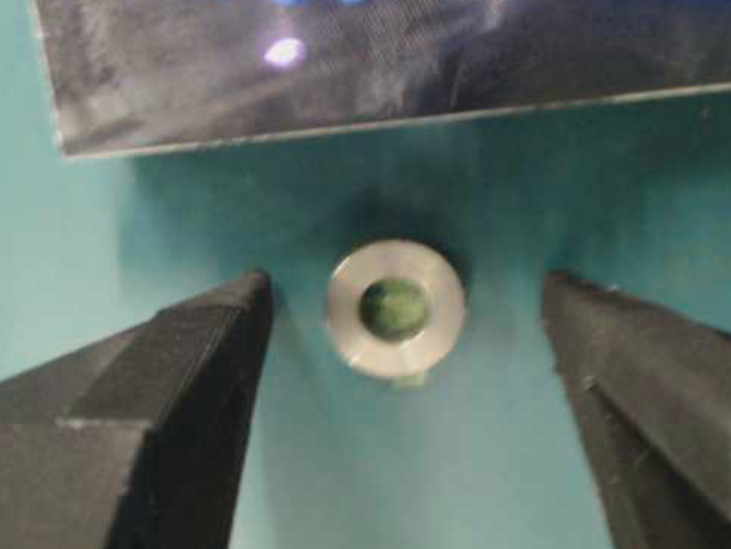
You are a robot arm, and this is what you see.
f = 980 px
At what distance from the camera does point (x=82, y=29) appear in metres?
Its depth is about 0.137 metres.
At what distance from the camera does the dark base plate near (x=472, y=44) appear in metres?
Its depth is about 0.138 metres.
At what distance from the camera does the small silver metal washer near (x=395, y=308) appear in metres?
Its depth is about 0.173 metres.
